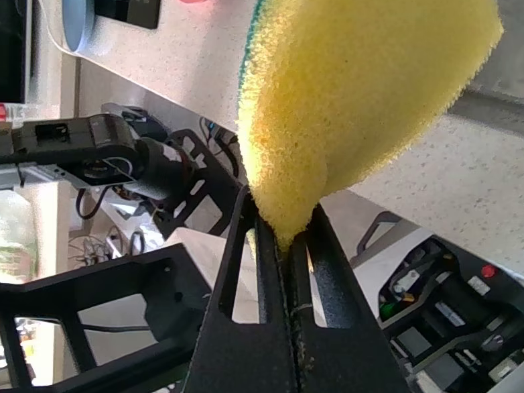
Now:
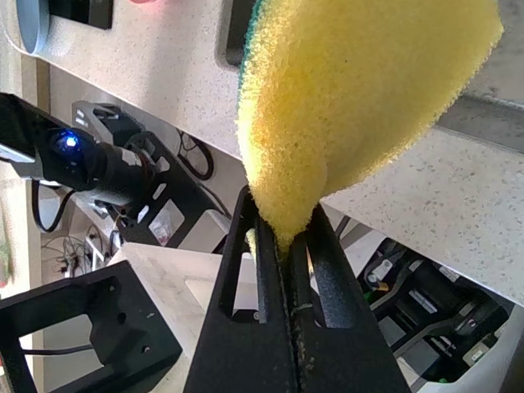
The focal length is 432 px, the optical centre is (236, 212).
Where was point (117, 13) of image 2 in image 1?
[164, 13]
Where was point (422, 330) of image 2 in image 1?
[448, 343]
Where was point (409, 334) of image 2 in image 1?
[434, 347]
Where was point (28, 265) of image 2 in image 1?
[55, 261]
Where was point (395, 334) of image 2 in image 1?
[420, 346]
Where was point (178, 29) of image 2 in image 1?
[226, 29]
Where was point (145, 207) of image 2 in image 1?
[182, 203]
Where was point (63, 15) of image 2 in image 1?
[108, 15]
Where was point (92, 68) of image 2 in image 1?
[134, 67]
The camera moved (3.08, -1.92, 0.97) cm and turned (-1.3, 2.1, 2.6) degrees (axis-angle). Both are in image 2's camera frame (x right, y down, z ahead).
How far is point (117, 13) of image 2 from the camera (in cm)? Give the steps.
Match in image 1: (164, 13)
Lens distortion: small
Corrected for the turn = (164, 13) rotated by (1.3, -2.1, -2.6) degrees = (137, 3)
Parallax in x = 137 − 117 = 20 px
Pixels from centre = 137 − 236 = -99 px
Depth = (focal length × move right − pixels from centre × move ahead) / parallax = (432 × 3.08 − (-99) × 0.97) / 20 = (1330.56 − (-96.03)) / 20 = 1426.59 / 20 = 71.3 cm
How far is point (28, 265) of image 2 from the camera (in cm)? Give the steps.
Match in image 1: (55, 261)
Lens distortion: small
Corrected for the turn = (55, 261) rotated by (1.3, -2.1, -2.6) degrees = (39, 260)
Parallax in x = 39 − 28 = 11 px
Pixels from centre = 39 − 236 = -197 px
Depth = (focal length × move right − pixels from centre × move ahead) / parallax = (432 × 3.08 − (-197) × 0.97) / 11 = (1330.56 − (-191.09)) / 11 = 1521.65 / 11 = 138.3 cm
